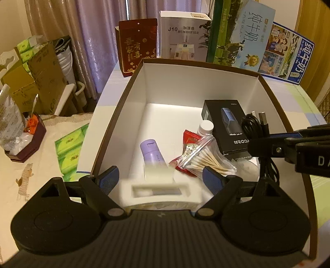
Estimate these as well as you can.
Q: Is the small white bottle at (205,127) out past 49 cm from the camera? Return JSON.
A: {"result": false}
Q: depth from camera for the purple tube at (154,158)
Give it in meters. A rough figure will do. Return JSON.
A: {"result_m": 0.24}
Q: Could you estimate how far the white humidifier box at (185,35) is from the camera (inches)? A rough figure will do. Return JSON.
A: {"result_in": 14}
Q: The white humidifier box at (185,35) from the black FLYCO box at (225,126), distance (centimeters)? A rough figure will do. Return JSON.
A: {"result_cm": 26}
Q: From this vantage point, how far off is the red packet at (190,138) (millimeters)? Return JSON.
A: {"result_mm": 253}
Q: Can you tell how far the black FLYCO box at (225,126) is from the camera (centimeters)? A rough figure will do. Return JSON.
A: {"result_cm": 26}
